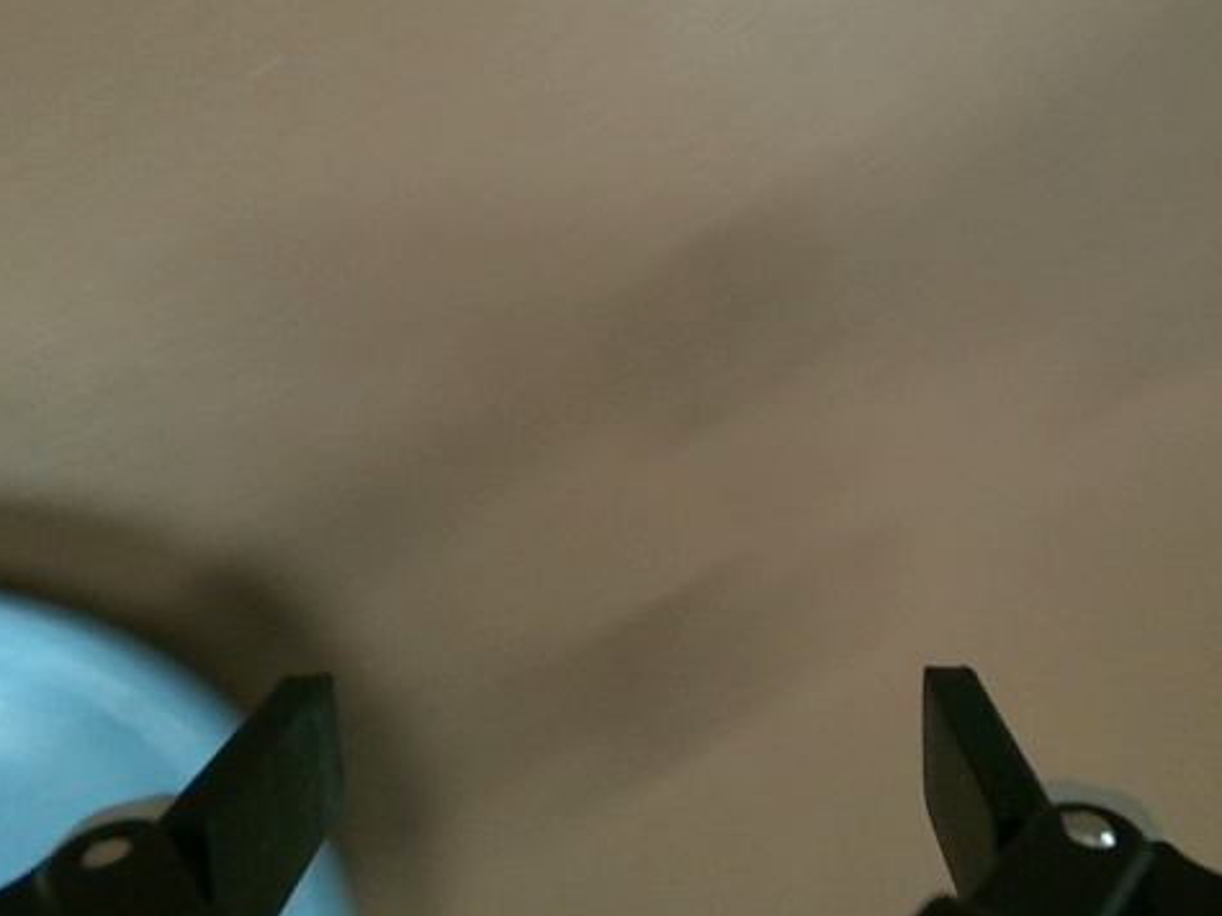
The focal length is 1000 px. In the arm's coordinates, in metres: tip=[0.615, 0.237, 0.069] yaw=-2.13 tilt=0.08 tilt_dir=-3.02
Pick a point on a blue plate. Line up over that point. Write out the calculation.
Blue plate: pixel (24, 719)
Going straight down, the gripper lands at: (631, 524)
Offset right in the picture ≈ -0.142 m
Offset up in the picture ≈ -0.039 m
Picture right, in the arm's axes = (cos(yaw), sin(yaw)) = (cos(-2.13), sin(-2.13)) = (-0.531, -0.848)
Picture up, in the arm's axes = (-sin(yaw), cos(yaw)) = (0.848, -0.531)
Move = offset right × picture right + offset up × picture up = -0.142 × (-0.531, -0.848) + (-0.039) × (0.848, -0.531) = (0.042, 0.141) m
New position = tip + move = (0.615, 0.237) + (0.042, 0.141) = (0.657, 0.378) m
Distance to move = √(0.042² + 0.141²) = 0.147 m
Lined up before moving (within 0.02 m)? 0.147 ≥ 0.02, so no
